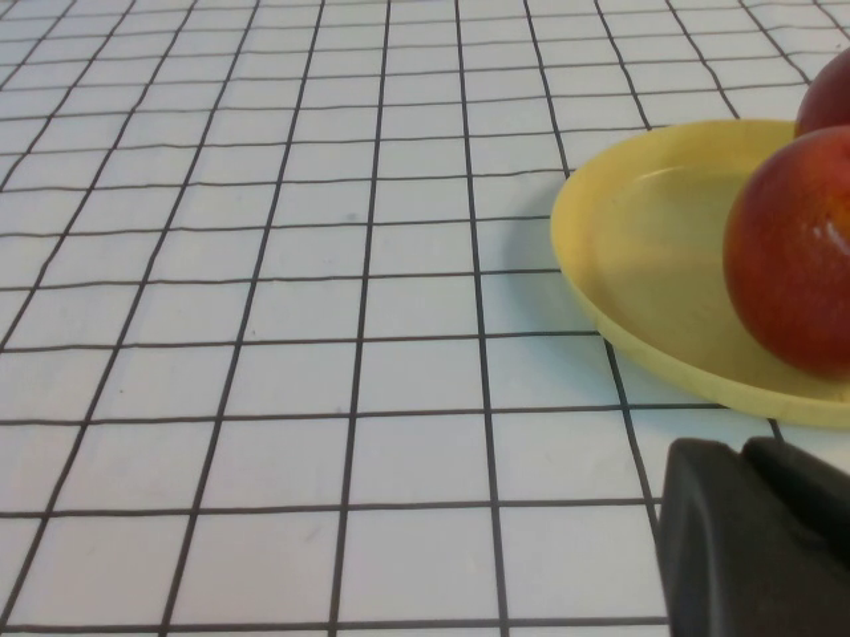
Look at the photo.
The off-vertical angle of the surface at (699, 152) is 33°.
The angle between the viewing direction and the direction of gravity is 49°.
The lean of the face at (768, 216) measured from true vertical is 28°.
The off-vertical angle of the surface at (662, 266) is 90°.
